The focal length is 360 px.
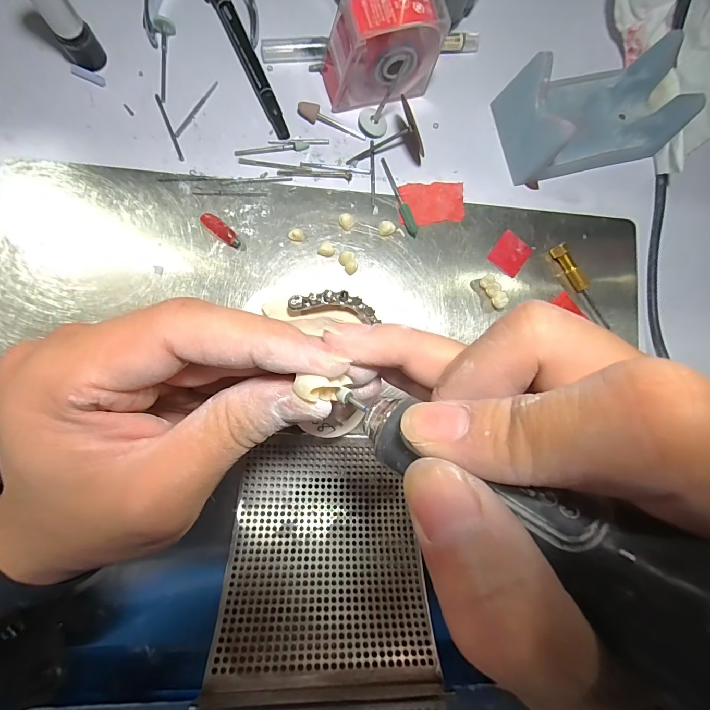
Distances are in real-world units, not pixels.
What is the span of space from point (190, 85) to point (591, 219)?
27.4 centimetres

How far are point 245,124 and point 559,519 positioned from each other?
0.257 meters

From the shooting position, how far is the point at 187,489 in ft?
0.356

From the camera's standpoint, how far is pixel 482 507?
2.79 inches

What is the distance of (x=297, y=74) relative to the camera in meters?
0.227

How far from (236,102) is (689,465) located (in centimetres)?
27.3

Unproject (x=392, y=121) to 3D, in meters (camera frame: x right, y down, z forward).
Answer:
(0.025, -0.153, 0.231)

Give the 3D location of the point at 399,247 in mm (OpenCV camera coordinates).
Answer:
(28, -68, 226)

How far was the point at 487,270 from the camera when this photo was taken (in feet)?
0.753

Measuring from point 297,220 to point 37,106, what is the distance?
0.551 feet

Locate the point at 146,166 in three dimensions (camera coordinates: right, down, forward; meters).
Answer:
(-0.126, -0.114, 0.213)

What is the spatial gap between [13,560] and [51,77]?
0.852 feet

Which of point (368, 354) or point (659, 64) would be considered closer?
point (368, 354)

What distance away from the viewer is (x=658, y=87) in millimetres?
233

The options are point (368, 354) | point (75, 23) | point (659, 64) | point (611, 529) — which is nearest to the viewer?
point (611, 529)

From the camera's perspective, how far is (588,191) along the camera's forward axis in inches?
9.60

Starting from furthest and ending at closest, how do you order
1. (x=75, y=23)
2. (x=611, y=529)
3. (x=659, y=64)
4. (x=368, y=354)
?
(x=659, y=64), (x=75, y=23), (x=368, y=354), (x=611, y=529)

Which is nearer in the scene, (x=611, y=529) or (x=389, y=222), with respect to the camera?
(x=611, y=529)

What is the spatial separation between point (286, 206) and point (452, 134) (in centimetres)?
12.2

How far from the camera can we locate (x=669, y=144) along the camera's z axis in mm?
234

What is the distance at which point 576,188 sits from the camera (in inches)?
9.57

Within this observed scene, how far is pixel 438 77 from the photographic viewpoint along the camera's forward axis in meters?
0.235
